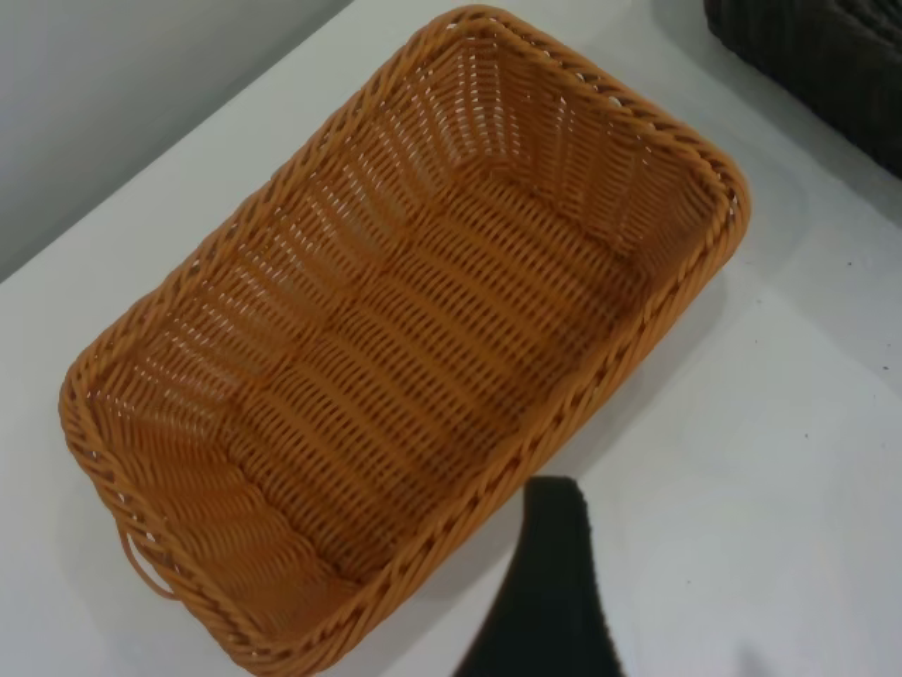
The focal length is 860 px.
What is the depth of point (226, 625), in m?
0.396
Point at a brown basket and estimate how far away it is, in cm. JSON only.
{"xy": [307, 415], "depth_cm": 54.1}
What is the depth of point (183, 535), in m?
0.433
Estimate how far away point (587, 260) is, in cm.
52.5
